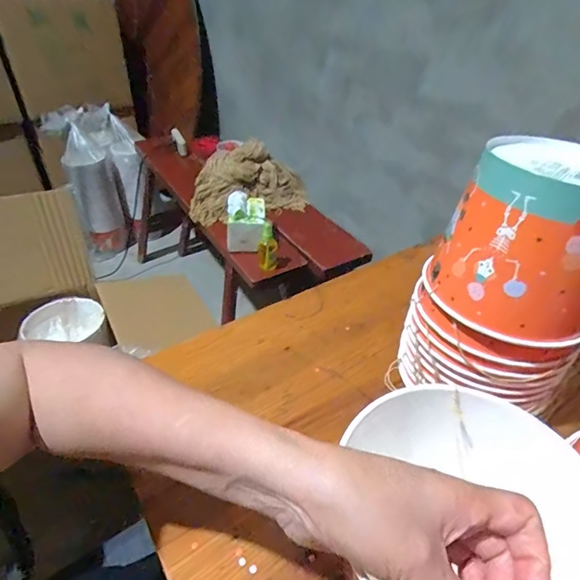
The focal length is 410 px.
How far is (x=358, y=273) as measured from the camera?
0.644m

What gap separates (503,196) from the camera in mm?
324

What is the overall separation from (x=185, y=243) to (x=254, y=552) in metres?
1.613

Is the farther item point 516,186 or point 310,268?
point 310,268

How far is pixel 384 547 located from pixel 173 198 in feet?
5.498

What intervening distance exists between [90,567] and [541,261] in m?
0.630

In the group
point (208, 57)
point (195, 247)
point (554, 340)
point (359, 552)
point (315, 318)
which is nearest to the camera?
point (359, 552)

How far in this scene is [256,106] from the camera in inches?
55.07

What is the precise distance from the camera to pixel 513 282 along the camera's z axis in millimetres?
335

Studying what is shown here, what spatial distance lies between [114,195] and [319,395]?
4.995ft

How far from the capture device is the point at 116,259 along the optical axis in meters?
1.722

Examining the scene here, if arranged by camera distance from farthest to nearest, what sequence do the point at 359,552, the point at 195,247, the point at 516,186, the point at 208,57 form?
the point at 195,247 → the point at 208,57 → the point at 516,186 → the point at 359,552

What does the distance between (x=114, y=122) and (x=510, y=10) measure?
1.420 metres

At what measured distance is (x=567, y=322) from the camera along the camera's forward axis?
0.342 m

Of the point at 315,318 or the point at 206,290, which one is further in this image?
the point at 206,290

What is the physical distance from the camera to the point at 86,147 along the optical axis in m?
1.496

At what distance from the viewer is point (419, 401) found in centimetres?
30.8

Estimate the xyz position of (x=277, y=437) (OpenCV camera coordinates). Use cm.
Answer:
(-0.7, 7.6, 21.1)

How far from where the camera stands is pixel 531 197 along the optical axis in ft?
1.014

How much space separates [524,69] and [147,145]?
4.073 feet

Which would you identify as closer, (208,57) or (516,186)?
(516,186)

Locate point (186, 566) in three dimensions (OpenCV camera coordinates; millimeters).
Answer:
(-85, 226, 334)

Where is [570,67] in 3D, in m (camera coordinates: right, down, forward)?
(0.492, -0.390, 0.717)
